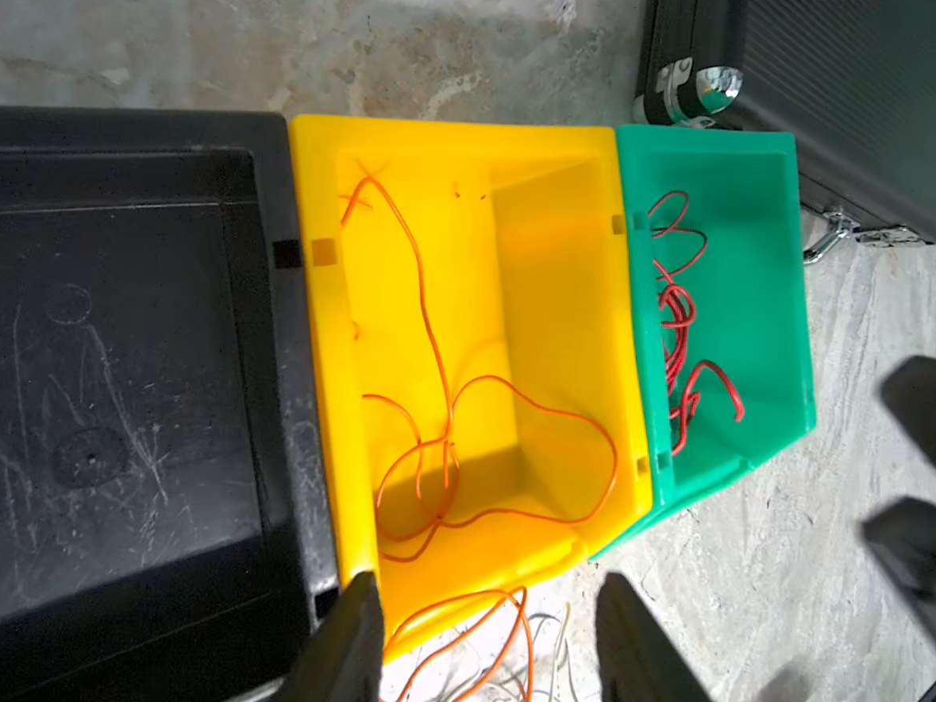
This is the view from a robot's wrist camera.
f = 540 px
Operator: Would the NumPy slice img[:, img.shape[1] // 2:] include the part of the black bin near column 35, row 545?
Robot: No.
Operator: Which way should I slide the crop box to centre the green bin near column 745, row 214, left or right?
Robot: Right.
Operator: Should someone behind the camera, looking the same way, grab the black bin near column 35, row 545 with their right or left hand to avoid reaching across their body?
Robot: Left.
